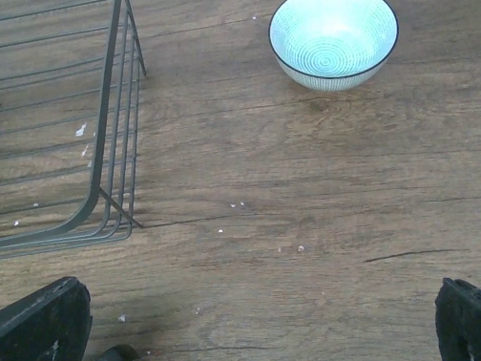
Is the bowl @ x=333, y=32 to the left or right of the dish rack @ x=50, y=69 in the image?
(a) right
(b) left
Answer: (a) right
Is the gripper's fingertip position short of the dish rack @ x=50, y=69 after moving 20 centimetres forward?
(a) No
(b) Yes
Answer: (b) Yes
Would the fingertips end up short of the bowl @ x=333, y=32 if the gripper moved forward exactly 50 centimetres?
(a) Yes
(b) No
Answer: (b) No
